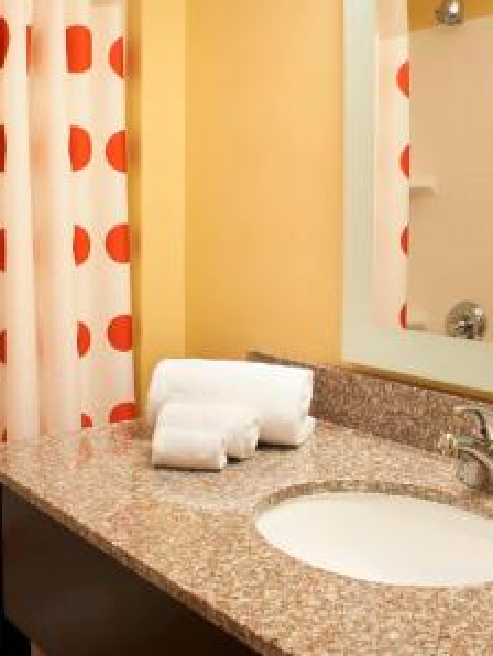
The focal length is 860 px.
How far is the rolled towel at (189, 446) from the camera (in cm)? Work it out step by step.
Opposite edges: (150, 448), (227, 453)
Real size ≈ 11.2 cm
Size in the image = √((227 - 150)² + (453 - 448)²) = 77 px
Depth = focal length × real size / size in the image = 860 × 11.2 / 77 = 125.1 cm
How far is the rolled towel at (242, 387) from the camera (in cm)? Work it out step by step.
Opposite edges: (148, 389), (311, 409)
Real size ≈ 26.7 cm
Size in the image = √((311 - 148)² + (409 - 389)²) = 164 px
Depth = focal length × real size / size in the image = 860 × 26.7 / 164 = 140.0 cm
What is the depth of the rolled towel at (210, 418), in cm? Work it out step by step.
Opposite edges: (162, 405), (257, 447)
Real size ≈ 15.7 cm
Size in the image = √((257 - 162)² + (447 - 405)²) = 104 px
Depth = focal length × real size / size in the image = 860 × 15.7 / 104 = 129.8 cm
